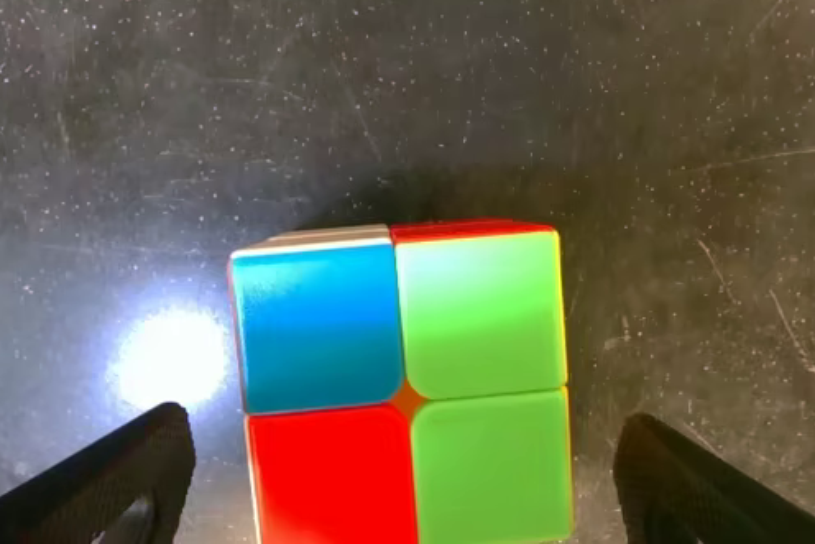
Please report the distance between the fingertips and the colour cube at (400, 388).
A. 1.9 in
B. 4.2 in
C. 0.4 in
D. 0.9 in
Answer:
D. 0.9 in
